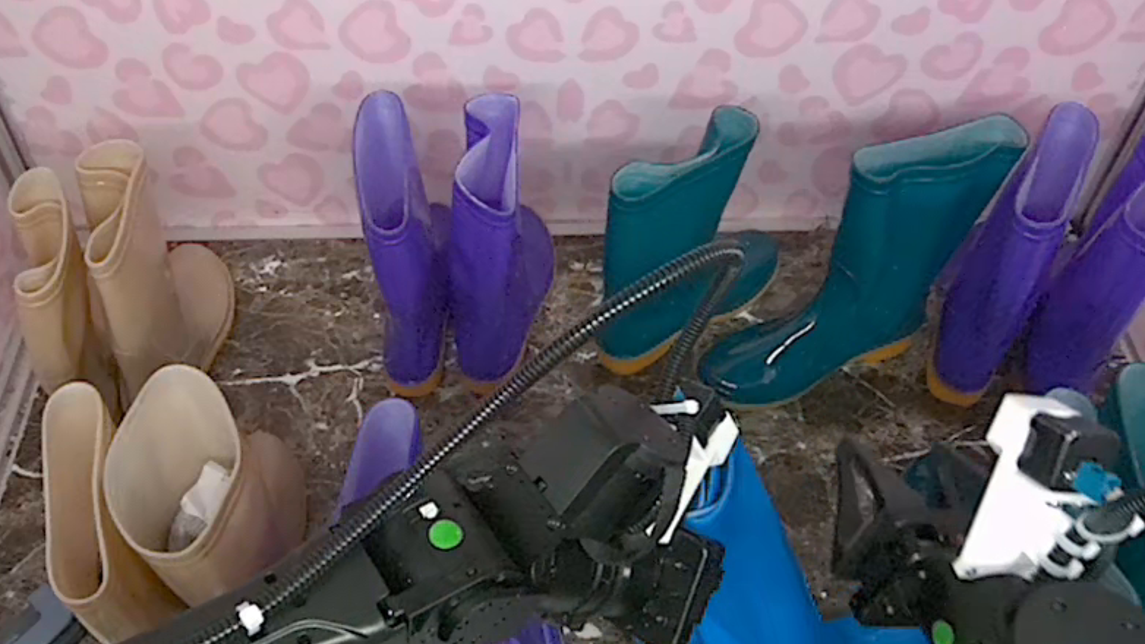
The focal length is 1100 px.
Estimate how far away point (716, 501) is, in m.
0.700
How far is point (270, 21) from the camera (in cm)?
107.0
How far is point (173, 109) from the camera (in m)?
1.145
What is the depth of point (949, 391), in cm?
107.4
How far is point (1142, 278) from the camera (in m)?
0.876
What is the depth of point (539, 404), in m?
1.100
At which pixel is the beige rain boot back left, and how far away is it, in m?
(37, 201), 0.901 m
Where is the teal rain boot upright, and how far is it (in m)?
(918, 196), 0.912 m
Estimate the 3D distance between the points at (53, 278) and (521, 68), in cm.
50.7
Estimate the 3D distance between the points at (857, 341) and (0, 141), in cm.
89.1
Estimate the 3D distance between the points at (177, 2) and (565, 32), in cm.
37.6
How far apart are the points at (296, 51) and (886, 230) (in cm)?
59.4
